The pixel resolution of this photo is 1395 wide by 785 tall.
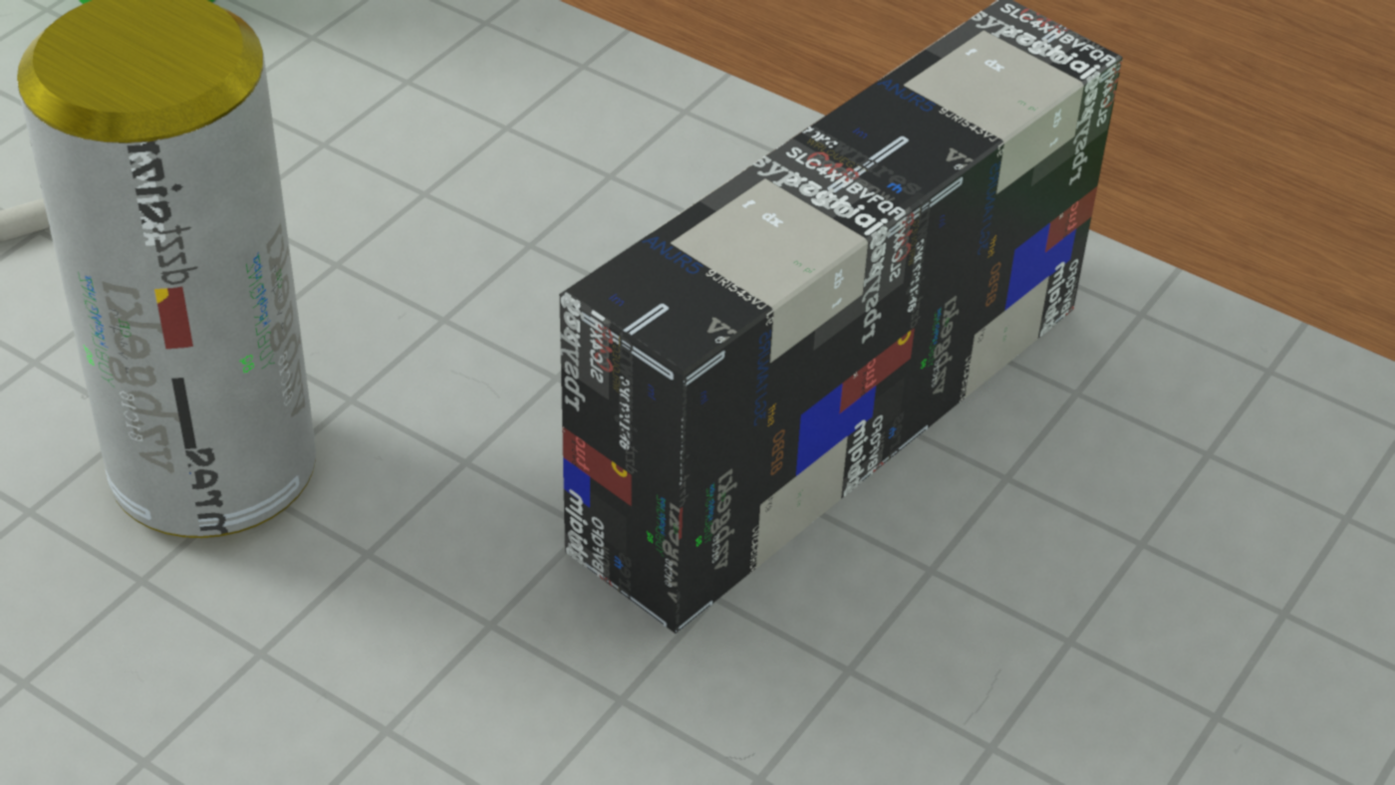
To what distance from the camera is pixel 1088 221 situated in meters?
0.61

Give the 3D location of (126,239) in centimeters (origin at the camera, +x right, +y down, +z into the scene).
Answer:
(-12.5, -3.4, 49.4)

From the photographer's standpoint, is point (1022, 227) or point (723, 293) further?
point (1022, 227)

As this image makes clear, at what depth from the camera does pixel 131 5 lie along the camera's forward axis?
0.50 m

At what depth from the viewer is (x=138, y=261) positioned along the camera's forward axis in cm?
49.9

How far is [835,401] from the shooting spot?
0.55m

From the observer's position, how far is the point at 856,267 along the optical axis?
523mm

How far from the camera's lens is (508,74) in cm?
71.0

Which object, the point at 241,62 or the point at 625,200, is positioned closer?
the point at 241,62

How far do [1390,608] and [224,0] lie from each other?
1.352 ft

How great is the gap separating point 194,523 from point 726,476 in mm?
136

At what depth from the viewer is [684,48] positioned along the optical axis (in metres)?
2.12

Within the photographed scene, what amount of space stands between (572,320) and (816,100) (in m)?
1.59

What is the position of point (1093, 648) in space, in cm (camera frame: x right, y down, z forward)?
(9.7, 6.2, 55.1)

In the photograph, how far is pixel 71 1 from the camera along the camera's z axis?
732 mm

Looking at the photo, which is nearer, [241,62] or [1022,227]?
[241,62]

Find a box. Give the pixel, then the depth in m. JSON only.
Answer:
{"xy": [826, 307], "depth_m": 0.522}

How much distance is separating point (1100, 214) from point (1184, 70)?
0.24 meters
